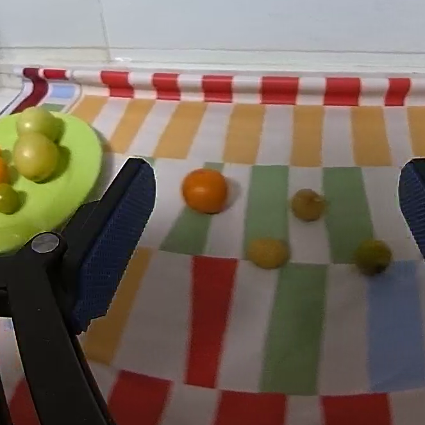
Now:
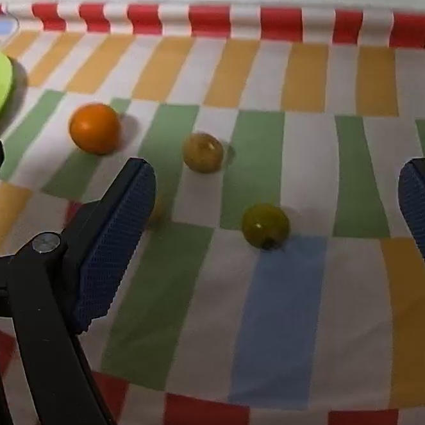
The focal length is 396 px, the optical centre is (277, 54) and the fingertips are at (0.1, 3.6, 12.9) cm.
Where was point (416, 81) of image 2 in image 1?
out of view
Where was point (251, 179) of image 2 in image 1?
[346, 224]
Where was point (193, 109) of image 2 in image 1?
[283, 169]
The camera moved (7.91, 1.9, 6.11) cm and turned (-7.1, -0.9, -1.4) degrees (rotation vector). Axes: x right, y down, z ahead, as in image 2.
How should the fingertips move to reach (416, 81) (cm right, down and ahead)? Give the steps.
In image 1: out of view, so can't triangulate
Estimated depth: about 35.5 cm
Right of the camera: about 13.1 cm
Down from the camera: about 2.6 cm
Offset = (right, down, depth) - fingertips = (13.1, 2.6, 35.5) - (0.1, 3.6, 12.9) = (13.0, -1.0, 22.6) cm
If I closed now, would that point be between the fingertips? no
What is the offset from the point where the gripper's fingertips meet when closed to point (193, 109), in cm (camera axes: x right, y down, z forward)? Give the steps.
In image 1: (283, 169)
Lens distortion: small
Without the rotation = (283, 169) rotated by (7.1, 0.9, 1.4) degrees = (287, 118)
Shift in x = 287 - 193 = 94 px
Pixels from centre = 287 - 277 = 10 px
Depth = (focal length * move right - pixels from centre * move ahead) / shift = (396 * 7.91 - 10 * 6.11) / 94 = (3132.36 - 61.1) / 94 = 3071.26 / 94 = 32.7 cm
Right of the camera: about -7.0 cm
Down from the camera: about 4.7 cm
Offset = (right, down, depth) - fingertips = (-7.0, 4.7, 32.7) - (0.1, 3.6, 12.9) = (-7.1, 1.1, 19.8) cm
If I closed now, would that point be between the fingertips? no
